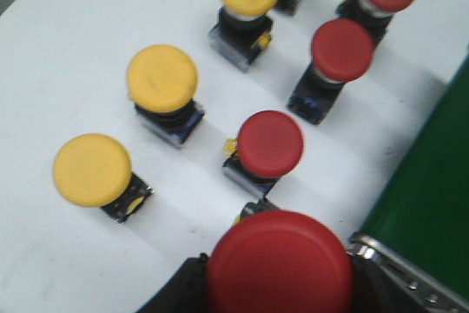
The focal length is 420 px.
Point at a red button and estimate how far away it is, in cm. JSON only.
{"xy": [280, 288], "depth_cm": 11.1}
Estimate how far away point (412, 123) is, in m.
0.333
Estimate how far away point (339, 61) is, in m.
0.250
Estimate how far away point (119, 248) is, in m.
0.284
